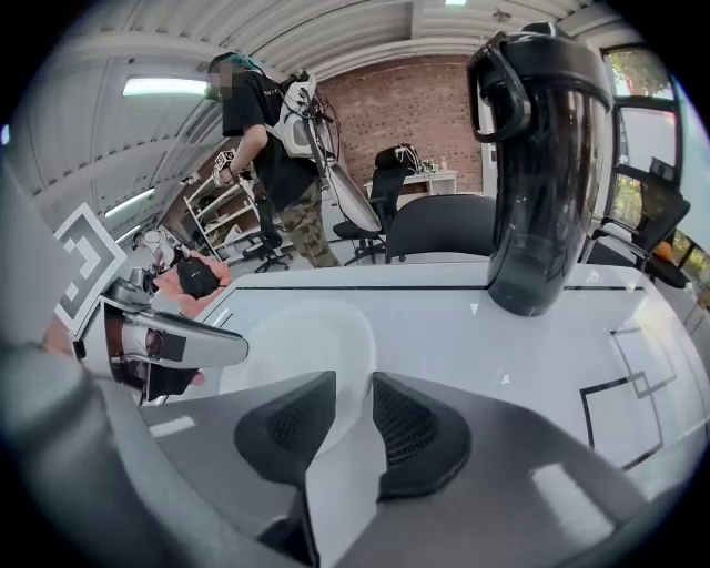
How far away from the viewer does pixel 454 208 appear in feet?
1.460

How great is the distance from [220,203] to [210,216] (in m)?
0.661

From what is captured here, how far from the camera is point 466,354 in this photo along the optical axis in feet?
0.347

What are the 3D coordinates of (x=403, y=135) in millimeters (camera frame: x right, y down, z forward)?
(691, -2191, 1871)

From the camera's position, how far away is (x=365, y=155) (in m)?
2.165

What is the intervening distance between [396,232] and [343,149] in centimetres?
255.2

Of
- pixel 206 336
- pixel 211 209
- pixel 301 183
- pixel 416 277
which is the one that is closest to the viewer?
pixel 206 336

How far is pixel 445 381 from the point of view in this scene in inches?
3.82

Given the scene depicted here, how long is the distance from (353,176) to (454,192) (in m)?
1.543

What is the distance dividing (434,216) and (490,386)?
51.6cm

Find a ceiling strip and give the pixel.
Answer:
[154,83]

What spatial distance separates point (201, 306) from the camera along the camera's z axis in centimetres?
124.9

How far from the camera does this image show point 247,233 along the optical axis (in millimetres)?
2863

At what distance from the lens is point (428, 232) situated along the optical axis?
0.493 m

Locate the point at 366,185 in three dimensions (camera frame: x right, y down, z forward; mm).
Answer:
(155, -1374, 2041)

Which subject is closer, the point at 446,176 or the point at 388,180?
the point at 388,180

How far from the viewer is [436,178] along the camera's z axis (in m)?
1.744

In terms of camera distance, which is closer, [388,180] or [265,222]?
[388,180]
